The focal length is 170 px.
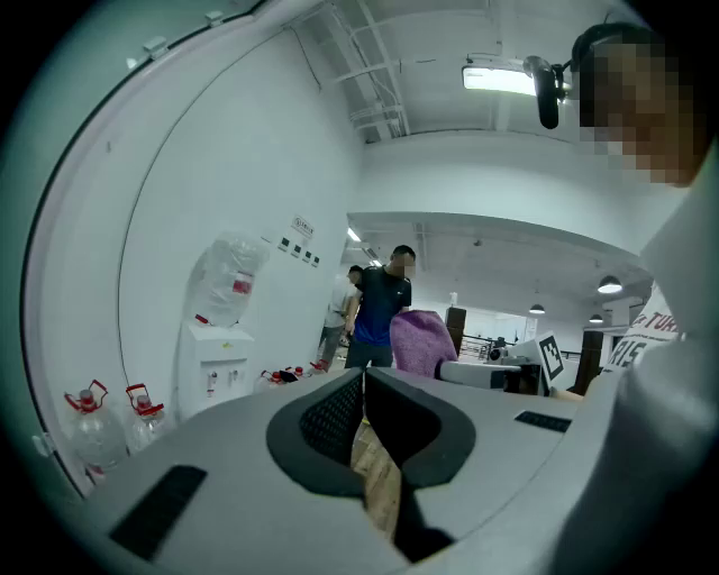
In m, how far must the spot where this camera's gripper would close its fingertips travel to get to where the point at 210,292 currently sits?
0.793

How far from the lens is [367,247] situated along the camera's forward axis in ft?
15.954

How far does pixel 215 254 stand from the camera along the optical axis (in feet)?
1.941

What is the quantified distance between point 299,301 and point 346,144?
1.761 metres

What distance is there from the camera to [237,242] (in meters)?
0.636

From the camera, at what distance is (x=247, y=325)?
956 millimetres

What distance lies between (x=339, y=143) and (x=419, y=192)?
0.984 m

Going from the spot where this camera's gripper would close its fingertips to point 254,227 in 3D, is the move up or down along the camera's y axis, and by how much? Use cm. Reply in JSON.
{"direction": "up", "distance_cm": 41.7}

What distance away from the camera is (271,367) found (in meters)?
1.157

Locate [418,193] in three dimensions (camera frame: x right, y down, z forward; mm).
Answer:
(592, -942, 1529)

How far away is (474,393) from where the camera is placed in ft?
0.206

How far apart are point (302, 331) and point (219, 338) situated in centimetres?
91.0

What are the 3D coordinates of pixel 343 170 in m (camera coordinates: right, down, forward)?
(-0.178, -1.264, 1.609)

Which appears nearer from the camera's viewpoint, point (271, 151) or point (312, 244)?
point (271, 151)

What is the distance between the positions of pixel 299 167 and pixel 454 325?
5.492ft

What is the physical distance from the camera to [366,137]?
6.247 feet

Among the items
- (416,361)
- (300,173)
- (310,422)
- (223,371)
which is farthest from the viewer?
(300,173)

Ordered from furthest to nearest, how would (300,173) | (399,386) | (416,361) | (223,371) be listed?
(300,173) > (223,371) > (416,361) > (399,386)

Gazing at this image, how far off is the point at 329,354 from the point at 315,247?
3.918 ft

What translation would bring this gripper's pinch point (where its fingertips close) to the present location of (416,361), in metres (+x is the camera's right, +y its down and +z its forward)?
(0.051, 0.025, 0.054)

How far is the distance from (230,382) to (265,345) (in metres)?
0.460

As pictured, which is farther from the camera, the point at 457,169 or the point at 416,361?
the point at 457,169

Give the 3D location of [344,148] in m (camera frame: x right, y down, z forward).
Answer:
(-0.167, -1.509, 1.538)

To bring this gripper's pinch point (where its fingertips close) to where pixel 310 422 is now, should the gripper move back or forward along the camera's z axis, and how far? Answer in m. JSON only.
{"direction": "back", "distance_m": 0.051}

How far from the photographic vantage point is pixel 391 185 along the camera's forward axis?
5.533 ft

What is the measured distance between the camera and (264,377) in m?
1.006

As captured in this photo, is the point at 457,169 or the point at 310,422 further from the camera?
the point at 457,169
